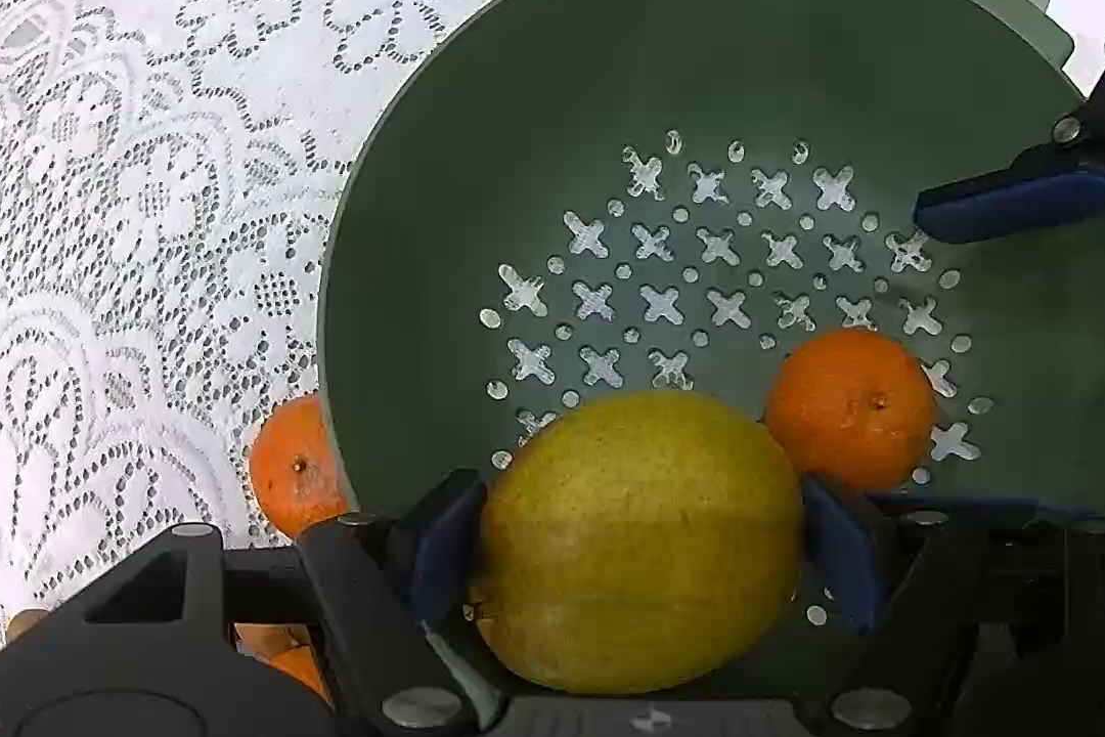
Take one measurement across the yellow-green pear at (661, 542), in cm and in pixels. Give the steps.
Real span ≈ 5.8 cm
Endpoints: (477, 542), (802, 542)
Apparent span = 802 - 477 = 325 px
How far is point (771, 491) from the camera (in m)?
0.13
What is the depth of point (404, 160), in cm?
16.7
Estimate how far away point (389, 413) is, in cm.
16.0
